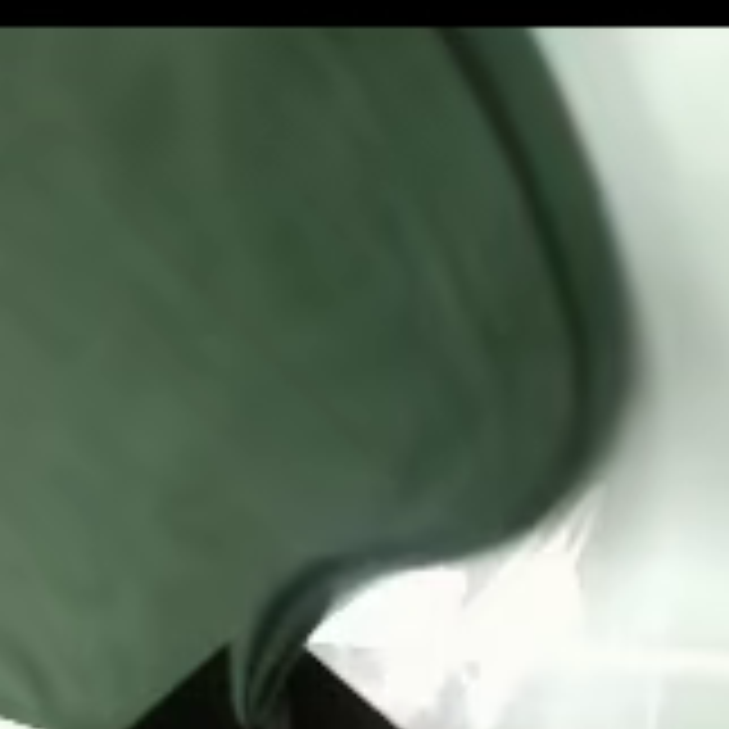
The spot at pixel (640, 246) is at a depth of 15.5 centimetres.
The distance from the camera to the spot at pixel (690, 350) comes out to 15.8 centimetres.
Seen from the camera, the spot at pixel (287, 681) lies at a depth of 16.5 centimetres.
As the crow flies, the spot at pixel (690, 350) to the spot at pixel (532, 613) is 6.6 centimetres.
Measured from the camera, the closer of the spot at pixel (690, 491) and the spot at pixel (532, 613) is the spot at pixel (690, 491).
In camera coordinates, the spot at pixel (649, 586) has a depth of 18.2 centimetres.
